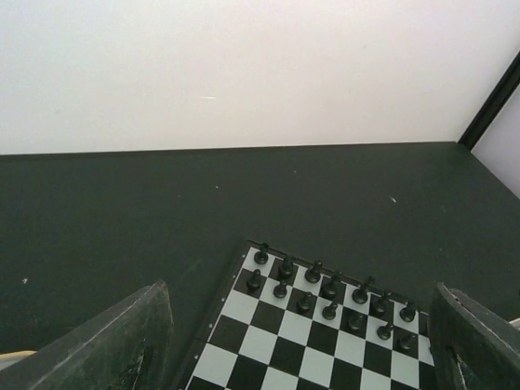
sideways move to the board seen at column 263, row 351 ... 1.5 in to the left
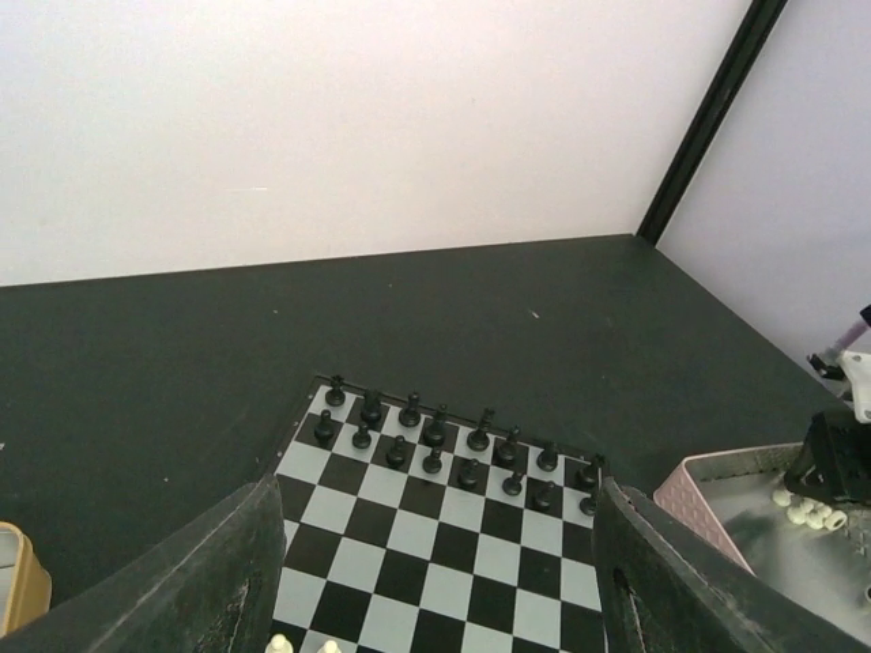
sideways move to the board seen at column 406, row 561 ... 1.0 in to the left
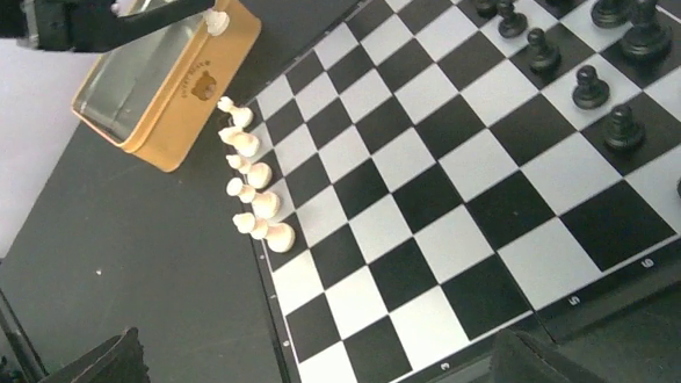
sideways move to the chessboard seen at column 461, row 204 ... 3.0 in to the right
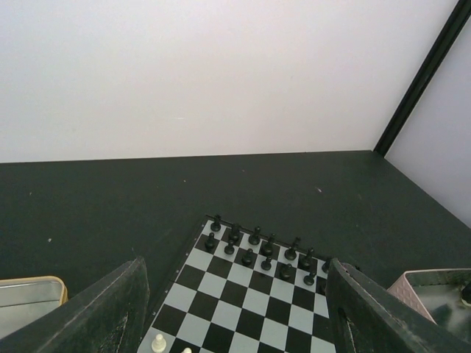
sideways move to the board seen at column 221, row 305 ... 0.9 in to the left
